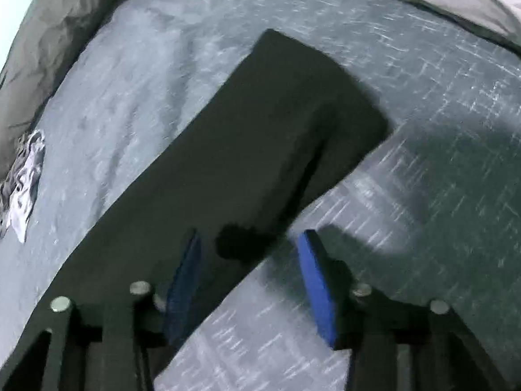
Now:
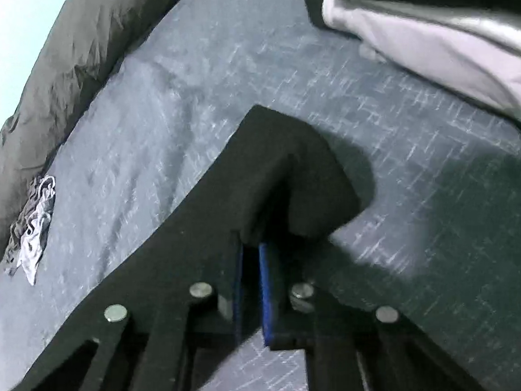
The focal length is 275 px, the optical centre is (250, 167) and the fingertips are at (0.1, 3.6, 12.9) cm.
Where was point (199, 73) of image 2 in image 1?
[200, 11]
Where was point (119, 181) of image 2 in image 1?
[116, 119]
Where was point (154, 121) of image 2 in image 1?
[152, 58]
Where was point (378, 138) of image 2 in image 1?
[391, 57]
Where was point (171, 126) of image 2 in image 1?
[171, 60]
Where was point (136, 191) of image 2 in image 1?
[135, 125]
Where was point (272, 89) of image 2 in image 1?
[280, 18]
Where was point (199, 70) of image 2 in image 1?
[200, 9]
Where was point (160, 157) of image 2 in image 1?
[161, 88]
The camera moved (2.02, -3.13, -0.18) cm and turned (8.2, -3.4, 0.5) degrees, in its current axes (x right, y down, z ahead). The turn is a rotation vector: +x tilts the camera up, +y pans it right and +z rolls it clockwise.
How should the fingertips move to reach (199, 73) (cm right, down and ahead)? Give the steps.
In image 1: (200, 11)
Lens distortion: too large to triangulate
Depth ≈ 33.1 cm
Right of the camera ≈ -6.4 cm
Down from the camera ≈ -11.9 cm
Offset = (right, down, depth) - fingertips = (-6.4, -11.9, 33.1) - (0.1, 3.6, 12.9) = (-6.5, -15.5, 20.2) cm
Would the fingertips close on that exact spot? no
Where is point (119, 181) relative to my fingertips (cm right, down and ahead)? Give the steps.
In image 1: (116, 119)
Lens distortion: too large to triangulate
Depth ≈ 32.5 cm
Right of the camera ≈ -16.8 cm
Down from the camera ≈ 1.9 cm
Offset = (right, down, depth) - fingertips = (-16.8, 1.9, 32.5) - (0.1, 3.6, 12.9) = (-16.9, -1.7, 19.6) cm
Would the fingertips close on that exact spot? no
